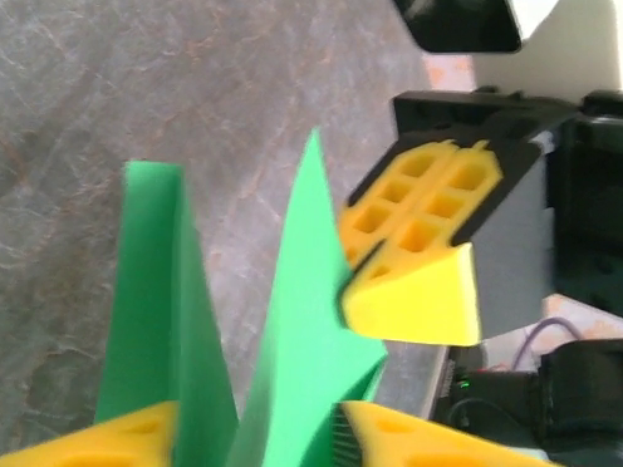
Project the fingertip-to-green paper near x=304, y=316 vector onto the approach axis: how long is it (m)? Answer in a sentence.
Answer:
In the pointing direction, the distance still to close between the jaws and the green paper near x=304, y=316 is 0.026m.
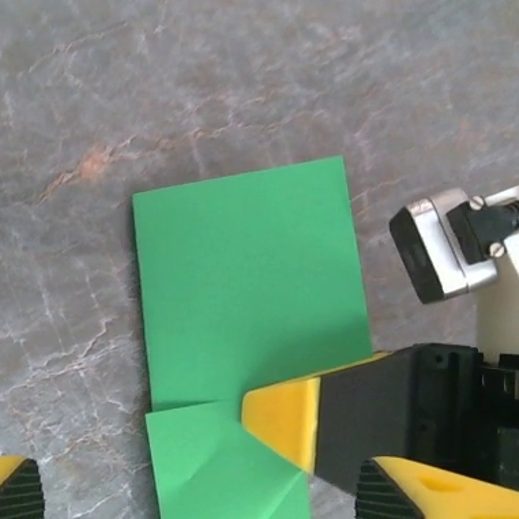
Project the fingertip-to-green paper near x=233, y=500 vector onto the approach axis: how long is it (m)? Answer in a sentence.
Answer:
In the pointing direction, the distance still to close between the jaws and the green paper near x=233, y=500 is 0.100m.
